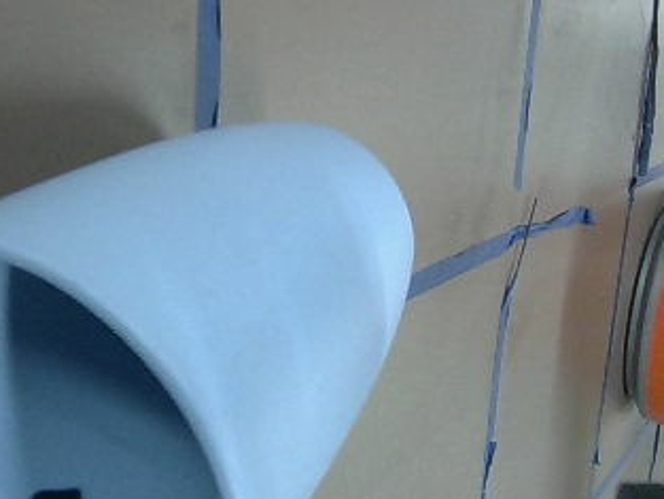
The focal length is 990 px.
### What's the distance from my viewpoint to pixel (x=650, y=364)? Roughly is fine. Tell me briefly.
Pixel (x=650, y=364) sits about 72 centimeters away.

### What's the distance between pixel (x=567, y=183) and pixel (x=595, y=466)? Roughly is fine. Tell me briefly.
Roughly 27 centimeters.

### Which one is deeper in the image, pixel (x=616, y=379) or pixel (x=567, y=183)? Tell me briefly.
Pixel (x=616, y=379) lies farther out.

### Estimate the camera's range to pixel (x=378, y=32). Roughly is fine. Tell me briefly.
Approximately 32 centimeters.

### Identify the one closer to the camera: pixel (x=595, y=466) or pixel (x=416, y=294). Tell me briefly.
It looks like pixel (x=416, y=294) is nearer.

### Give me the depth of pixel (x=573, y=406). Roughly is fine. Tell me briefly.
It's roughly 63 centimeters from the lens.

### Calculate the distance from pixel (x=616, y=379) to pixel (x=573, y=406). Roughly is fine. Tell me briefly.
Just about 11 centimeters.

